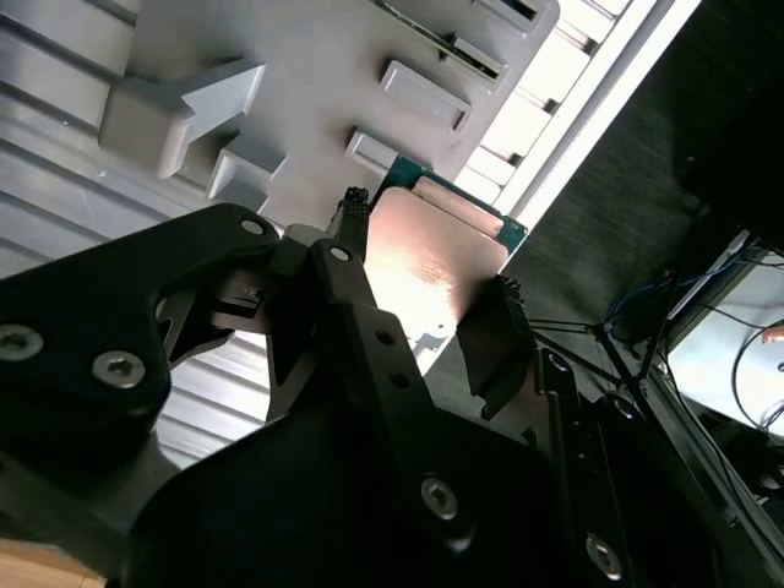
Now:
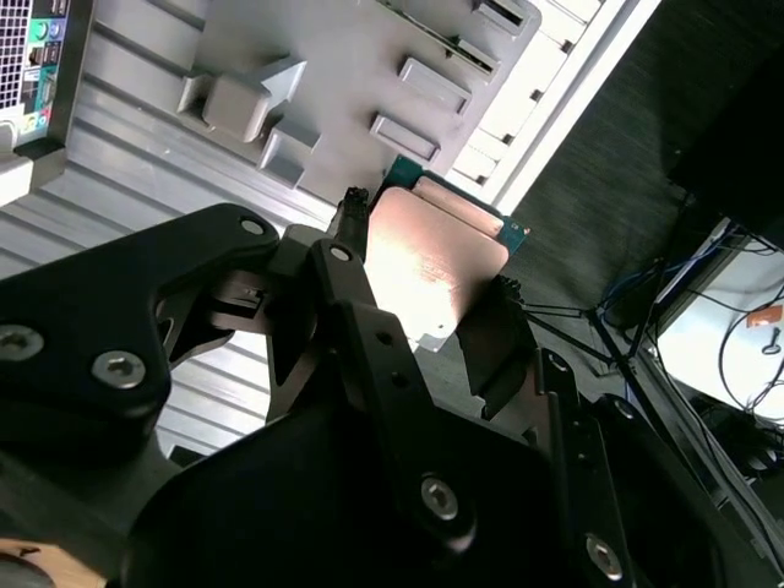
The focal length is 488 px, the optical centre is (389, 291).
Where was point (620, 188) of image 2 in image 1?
[629, 196]
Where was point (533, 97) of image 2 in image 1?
[547, 108]
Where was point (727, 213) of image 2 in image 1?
[744, 225]
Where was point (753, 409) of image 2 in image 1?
[768, 428]
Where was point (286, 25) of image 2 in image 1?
[238, 19]
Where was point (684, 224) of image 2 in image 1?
[696, 235]
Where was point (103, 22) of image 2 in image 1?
[12, 16]
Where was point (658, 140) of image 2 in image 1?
[670, 146]
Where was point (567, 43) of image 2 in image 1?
[591, 42]
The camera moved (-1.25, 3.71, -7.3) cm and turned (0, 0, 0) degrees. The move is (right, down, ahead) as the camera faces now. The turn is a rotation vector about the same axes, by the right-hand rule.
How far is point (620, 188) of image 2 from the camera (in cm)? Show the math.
In image 1: (629, 196)
Lens distortion: small
With the camera's turn undone = (629, 196) rotated by (0, 0, 0) degrees = (629, 196)
Shift in x = 629 - 620 = 9 px, too small to triangulate
Depth by eye ~ 126.7 cm
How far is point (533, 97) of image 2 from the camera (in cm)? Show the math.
In image 1: (547, 108)
Lens distortion: small
With the camera's turn undone = (547, 108) rotated by (0, 0, 0) degrees = (547, 108)
Shift in x = 547 - 533 = 14 px
Pixels from centre = 547 - 389 = 158 px
Depth = (focal length * move right - pixels from centre * move ahead) / shift = (488 * (-1.25) - 158 * (-7.3)) / 14 = (-610 - (-1153.4)) / 14 = 543.4 / 14 = 38.8 cm
